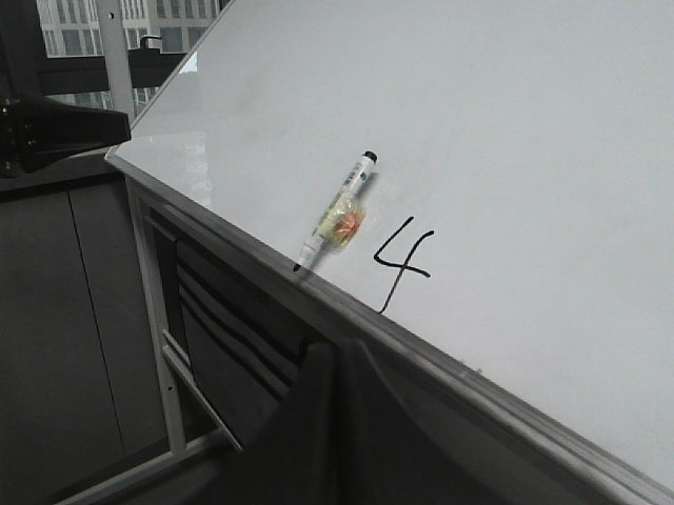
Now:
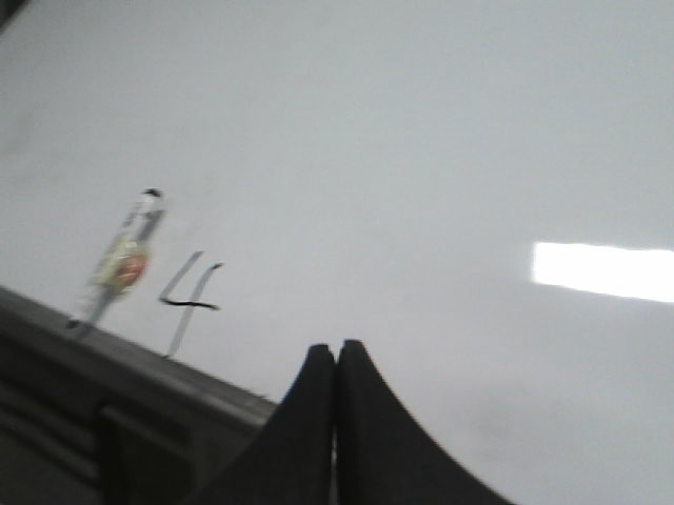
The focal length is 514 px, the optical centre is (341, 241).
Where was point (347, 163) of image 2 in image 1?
[586, 134]
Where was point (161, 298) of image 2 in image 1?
[376, 257]
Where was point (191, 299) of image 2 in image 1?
[403, 262]
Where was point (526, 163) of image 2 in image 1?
out of view
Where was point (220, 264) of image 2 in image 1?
[431, 232]
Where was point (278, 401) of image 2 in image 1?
[490, 376]
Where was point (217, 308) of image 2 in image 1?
[427, 274]
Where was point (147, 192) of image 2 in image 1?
[365, 154]
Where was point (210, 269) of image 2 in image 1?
[421, 236]
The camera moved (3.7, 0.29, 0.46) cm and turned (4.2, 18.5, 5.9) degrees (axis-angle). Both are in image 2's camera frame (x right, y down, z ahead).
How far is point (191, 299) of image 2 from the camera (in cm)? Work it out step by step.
In image 1: (403, 262)
Lens distortion: small
Corrected for the turn = (403, 262) rotated by (-4.2, -18.5, -5.9) degrees = (239, 303)
Shift in x = 239 - 191 = 48 px
Pixels from centre = 239 - 341 = -102 px
Depth = (focal length * move right - pixels from centre * move ahead) / shift = (514 * 3.7 - (-102) * 0.46) / 48 = (1901.8 - (-46.92)) / 48 = 1948.72 / 48 = 40.6 cm
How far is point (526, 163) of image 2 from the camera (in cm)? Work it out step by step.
In image 1: out of view, so can't triangulate
Estimated depth ~ 35.2 cm
